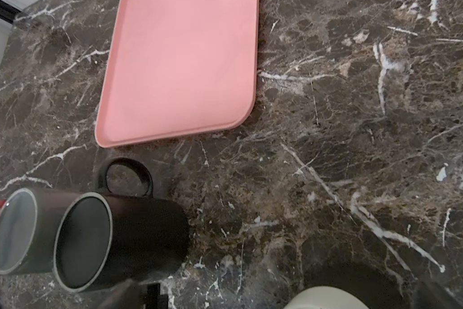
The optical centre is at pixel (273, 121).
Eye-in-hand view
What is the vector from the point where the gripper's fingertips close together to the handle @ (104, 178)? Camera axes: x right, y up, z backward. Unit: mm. -174, -1, -211
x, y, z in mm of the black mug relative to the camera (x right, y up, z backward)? -135, -92, -263
